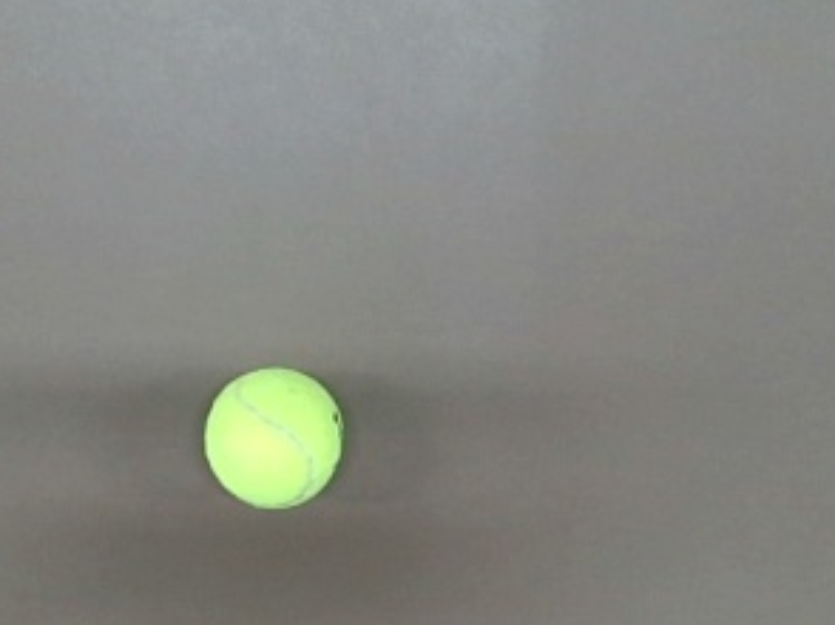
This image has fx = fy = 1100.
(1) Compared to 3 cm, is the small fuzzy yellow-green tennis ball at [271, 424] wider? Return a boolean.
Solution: true
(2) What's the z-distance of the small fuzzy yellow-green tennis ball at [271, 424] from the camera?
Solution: approx. 46.7 cm
